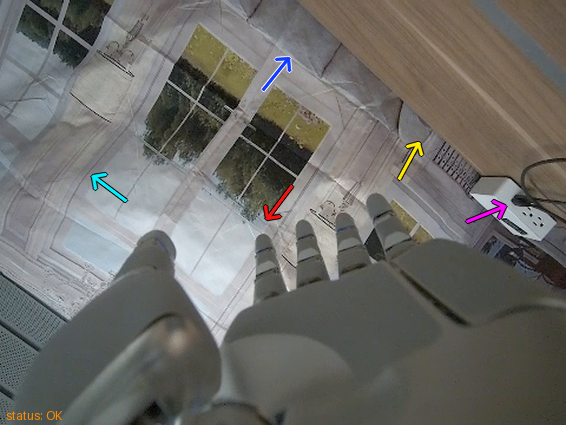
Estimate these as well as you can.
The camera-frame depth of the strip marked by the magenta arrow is 54.4 cm.
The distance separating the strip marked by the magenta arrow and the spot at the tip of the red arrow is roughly 47.7 cm.
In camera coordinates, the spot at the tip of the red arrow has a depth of 53.6 cm.
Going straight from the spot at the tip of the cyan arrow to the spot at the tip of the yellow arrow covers 69.6 cm.
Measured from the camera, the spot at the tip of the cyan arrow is 54.0 cm away.
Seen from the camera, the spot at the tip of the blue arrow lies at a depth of 56.3 cm.
